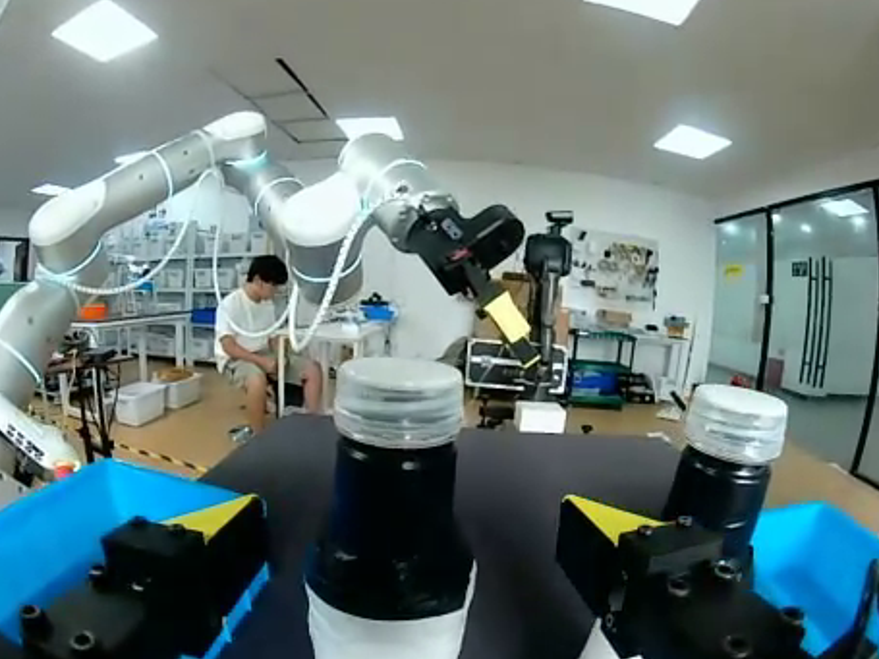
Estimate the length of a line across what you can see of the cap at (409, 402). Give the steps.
Physical span ≈ 3.6 cm
Edge pixels: (335, 402), (462, 402)
Apparent span = 462 - 335 = 127 px
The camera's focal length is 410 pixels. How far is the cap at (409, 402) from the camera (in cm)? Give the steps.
Depth = focal length × physical span / apparent span = 410 × 3.6 / 127 = 11.6 cm
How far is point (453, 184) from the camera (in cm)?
416.9
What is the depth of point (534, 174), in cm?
407.3
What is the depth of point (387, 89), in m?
2.674
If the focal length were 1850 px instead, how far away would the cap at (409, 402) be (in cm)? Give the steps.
Depth = focal length × physical span / apparent span = 1850 × 3.6 / 127 = 52.4 cm
